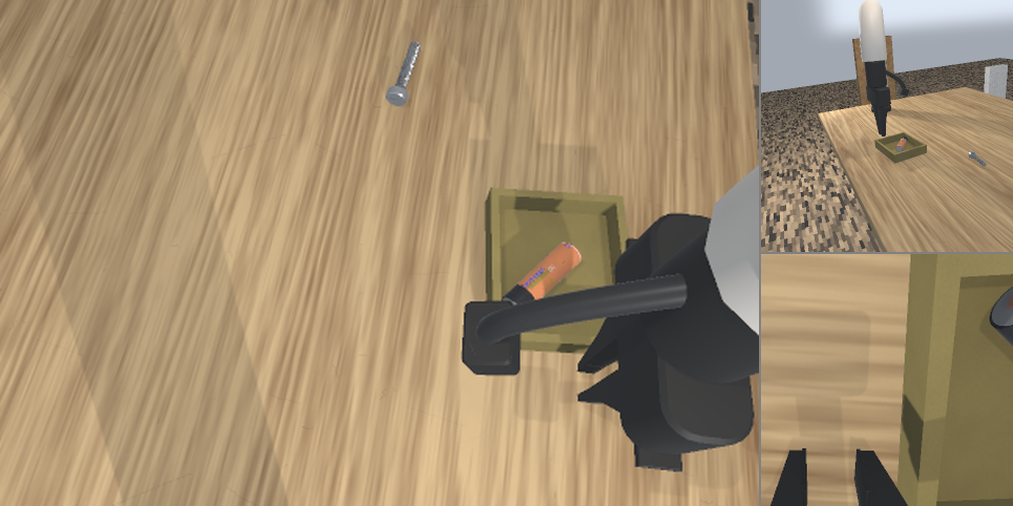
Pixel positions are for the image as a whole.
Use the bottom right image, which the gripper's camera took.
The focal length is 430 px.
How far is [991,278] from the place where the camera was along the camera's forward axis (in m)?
0.14

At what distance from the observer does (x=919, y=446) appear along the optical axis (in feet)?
0.47

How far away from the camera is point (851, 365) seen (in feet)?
0.50

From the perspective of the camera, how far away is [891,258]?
5.42 inches

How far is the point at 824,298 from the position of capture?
13.9 centimetres

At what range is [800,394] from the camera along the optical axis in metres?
0.15

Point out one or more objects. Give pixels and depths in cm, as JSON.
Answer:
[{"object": "tray", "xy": [1010, 414], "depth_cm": 16.9}]
